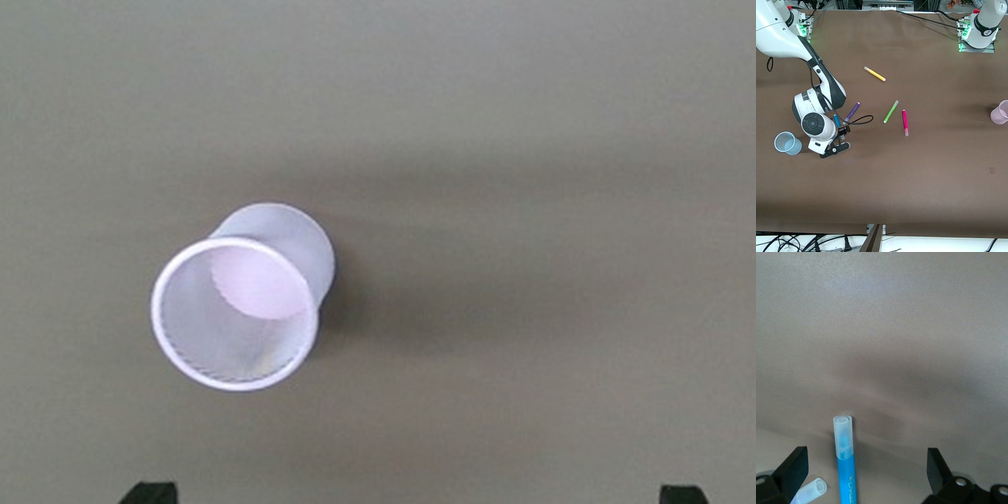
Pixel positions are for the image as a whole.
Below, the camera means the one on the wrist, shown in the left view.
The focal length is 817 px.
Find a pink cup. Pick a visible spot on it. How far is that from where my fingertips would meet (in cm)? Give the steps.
Where the fingertips would meet: pixel (421, 503), depth ≈ 16.4 cm
Pink cup: pixel (234, 314), depth ≈ 54.3 cm
Ahead = object depth - fingertip depth = 54.3 - 16.4 = 37.9 cm
Right of the fingertips ≈ -14.9 cm
Down from the fingertips ≈ 1.6 cm
Straight-line distance = sqrt(ahead^2 + right^2 + down^2) = sqrt(37.9^2 + (-14.9)^2 + 1.6^2) = 40.8 cm
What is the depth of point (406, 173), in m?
0.533
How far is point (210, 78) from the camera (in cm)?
51.6
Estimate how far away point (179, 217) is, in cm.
53.7
